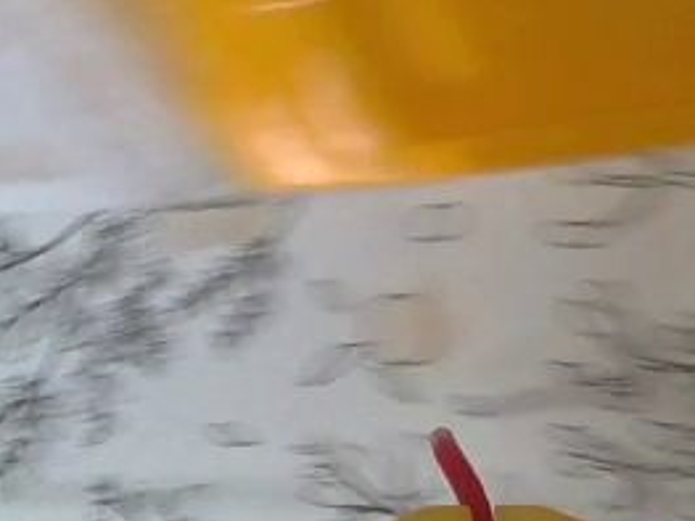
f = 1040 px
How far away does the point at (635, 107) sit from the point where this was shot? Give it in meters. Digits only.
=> 0.104
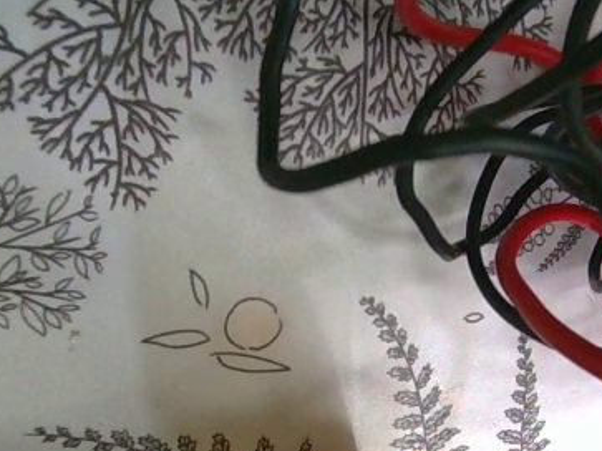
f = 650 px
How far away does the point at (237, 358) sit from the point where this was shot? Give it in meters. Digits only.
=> 0.083
